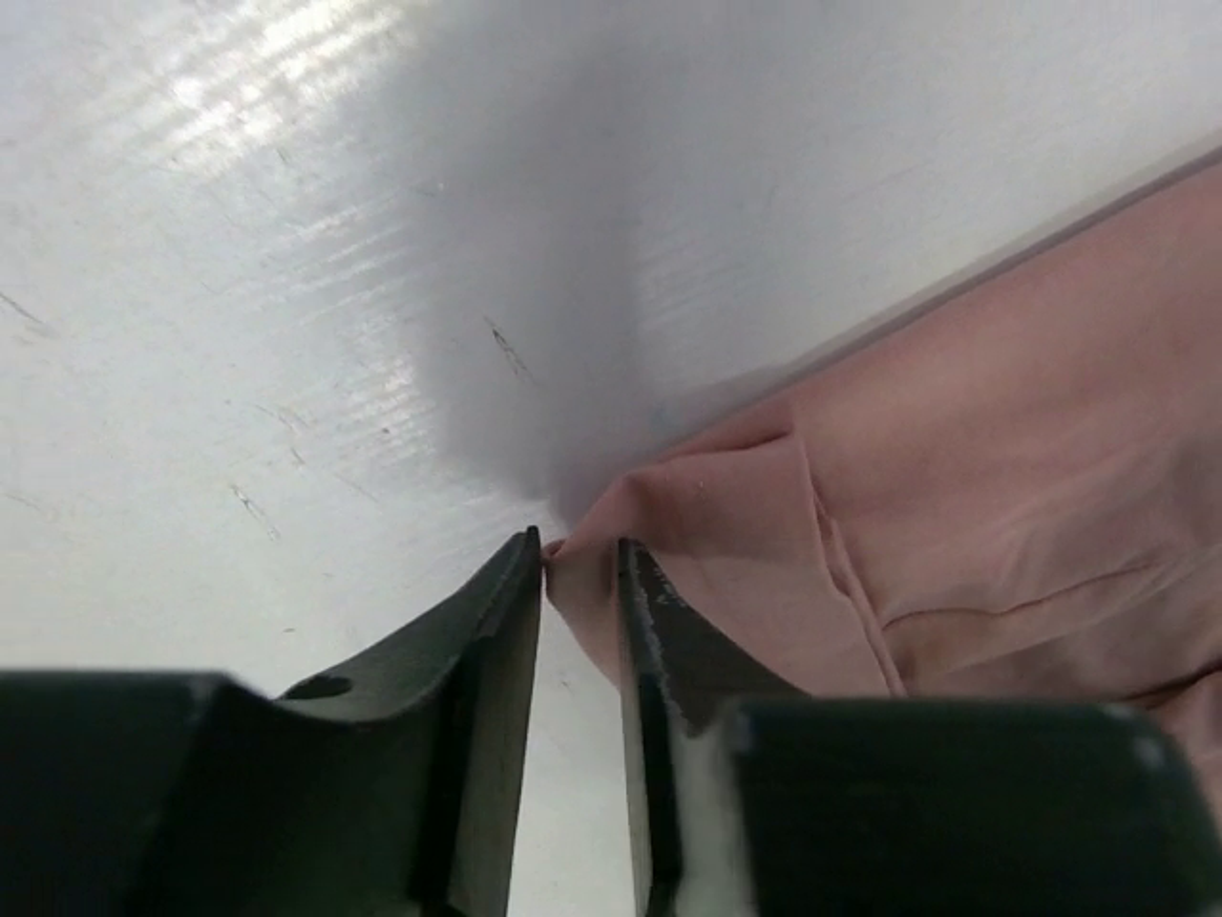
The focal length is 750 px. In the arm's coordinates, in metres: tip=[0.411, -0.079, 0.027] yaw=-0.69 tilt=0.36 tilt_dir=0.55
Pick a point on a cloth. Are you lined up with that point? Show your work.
Cloth: pixel (974, 511)
Where the gripper would land: (573, 505)
Error right in the picture ~ 0.086 m
Error up in the picture ~ 0.001 m
Picture right, in the arm's axes = (cos(yaw), sin(yaw)) = (cos(-0.69), sin(-0.69)) = (0.771, -0.637)
Picture up, in the arm's axes = (-sin(yaw), cos(yaw)) = (0.637, 0.771)
Move = error right * picture right + error up * picture up = 0.086 * (0.771, -0.637) + 0.001 * (0.637, 0.771) = (0.067, -0.054) m
Target = tip + move = (0.411, -0.079) + (0.067, -0.054) = (0.478, -0.133) m
Length of the move = sqrt(0.067**2 + (-0.054)**2) = 0.086 m
Lined up (within 0.02 m)? 0.086 >= 0.02, so no
